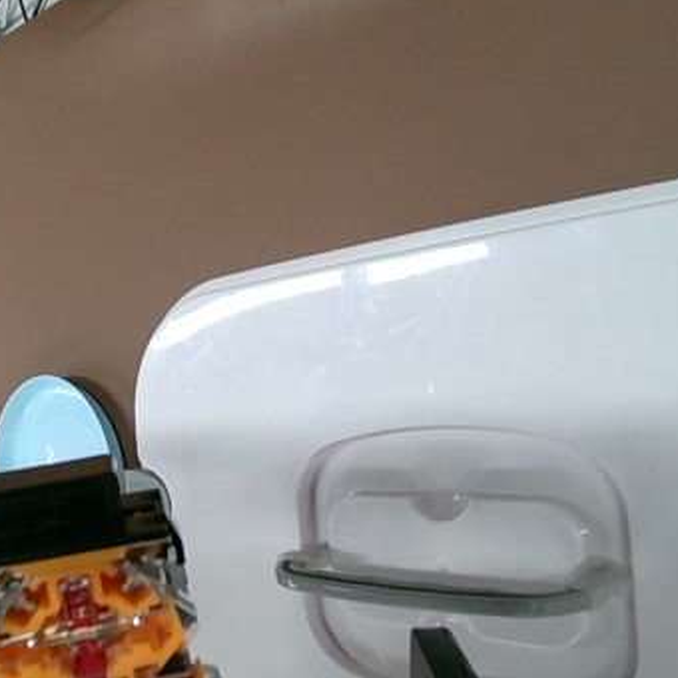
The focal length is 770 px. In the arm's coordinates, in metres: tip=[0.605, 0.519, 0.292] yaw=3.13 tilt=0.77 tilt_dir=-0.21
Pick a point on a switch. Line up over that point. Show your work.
Switch: at (78, 623)
Spot straight below the gripper: (183, 645)
Gap right in the picture ≈ -0.007 m
Gap up in the picture ≈ 0.009 m
Picture right, in the arm's axes = (cos(yaw), sin(yaw)) = (cos(3.13), sin(3.13)) = (-1.000, 0.012)
Picture up, in the arm's axes = (-sin(yaw), cos(yaw)) = (-0.012, -1.000)
Move = gap right * picture right + gap up * picture up = -0.007 * (-1.000, 0.012) + 0.009 * (-0.012, -1.000) = (0.007, -0.009) m
Target = tip + move = (0.605, 0.519) + (0.007, -0.009) = (0.612, 0.510) m
Distance to move = sqrt(0.007^2 + (-0.009)^2) = 0.011 m
Lined up to begin with (within 0.02 m)? 0.011 < 0.02, so yes
